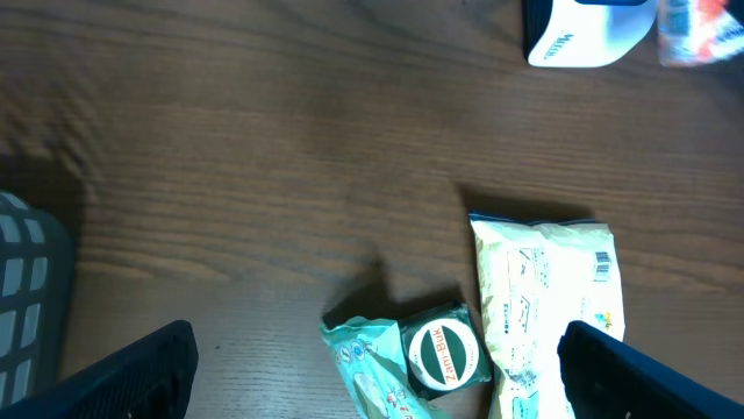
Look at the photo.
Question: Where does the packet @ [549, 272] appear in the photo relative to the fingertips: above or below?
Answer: In the photo, the packet @ [549, 272] is above the fingertips.

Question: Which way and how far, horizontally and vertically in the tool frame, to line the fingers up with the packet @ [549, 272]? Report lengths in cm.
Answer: Move 12.8 centimetres right and 9.0 centimetres down.

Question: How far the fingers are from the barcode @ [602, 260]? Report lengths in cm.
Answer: Around 26.6 centimetres, I'd say.

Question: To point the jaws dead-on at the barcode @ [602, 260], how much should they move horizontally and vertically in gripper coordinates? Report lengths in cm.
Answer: Go 17.8 centimetres right and 9.2 centimetres down.

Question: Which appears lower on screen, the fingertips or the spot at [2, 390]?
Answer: In the 2D image, the spot at [2, 390] appears lower than the fingertips.

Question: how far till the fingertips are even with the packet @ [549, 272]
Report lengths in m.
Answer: Roughly 0.157 metres.

